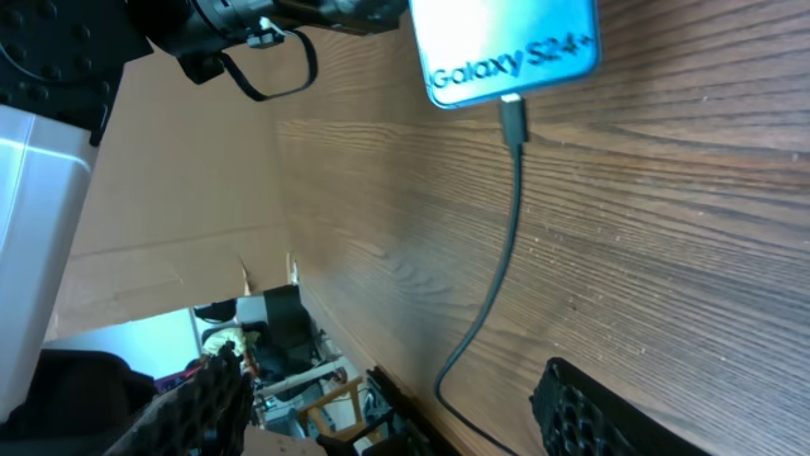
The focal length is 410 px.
[request] Which direction along each gripper axis, and how far, to get the fingertips on the phone at (501, 46)? Round it. Answer in a sentence.
[reply] The end effector reaches the phone at (501, 46) with its fingertips after moving 4 cm right, 7 cm up and 12 cm forward.
